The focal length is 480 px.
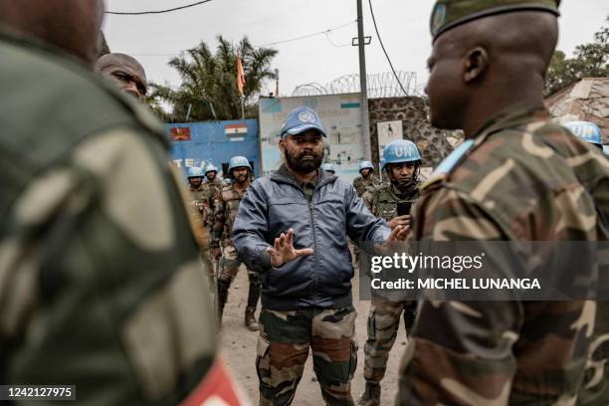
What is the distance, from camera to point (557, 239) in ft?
3.65

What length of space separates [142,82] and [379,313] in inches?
95.7

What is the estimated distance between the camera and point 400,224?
235 centimetres

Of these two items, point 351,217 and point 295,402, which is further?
point 295,402

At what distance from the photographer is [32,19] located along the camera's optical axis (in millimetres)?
654

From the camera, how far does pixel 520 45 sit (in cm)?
122

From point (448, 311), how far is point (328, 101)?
13605 millimetres

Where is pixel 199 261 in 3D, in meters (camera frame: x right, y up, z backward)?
(-0.15, -0.08, -0.67)

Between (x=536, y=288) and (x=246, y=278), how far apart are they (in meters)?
7.82

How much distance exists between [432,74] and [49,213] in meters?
1.14

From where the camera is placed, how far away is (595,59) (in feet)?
92.7

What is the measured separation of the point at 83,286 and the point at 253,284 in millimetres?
5251

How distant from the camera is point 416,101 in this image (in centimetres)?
1398

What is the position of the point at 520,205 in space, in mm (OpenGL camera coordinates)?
(490, -6, -1082)

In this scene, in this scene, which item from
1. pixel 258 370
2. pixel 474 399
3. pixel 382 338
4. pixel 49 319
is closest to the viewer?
pixel 49 319

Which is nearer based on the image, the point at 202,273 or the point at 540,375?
the point at 202,273

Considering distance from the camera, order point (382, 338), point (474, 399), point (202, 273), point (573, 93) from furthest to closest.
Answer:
point (573, 93)
point (382, 338)
point (474, 399)
point (202, 273)

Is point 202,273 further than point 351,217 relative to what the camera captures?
No

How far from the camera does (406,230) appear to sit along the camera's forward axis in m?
2.28

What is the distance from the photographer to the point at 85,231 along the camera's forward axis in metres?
0.51

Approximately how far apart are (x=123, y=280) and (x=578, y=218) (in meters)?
1.04

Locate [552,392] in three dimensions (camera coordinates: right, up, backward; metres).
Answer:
(0.60, -0.46, -1.16)

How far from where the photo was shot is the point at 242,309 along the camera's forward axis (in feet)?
21.4
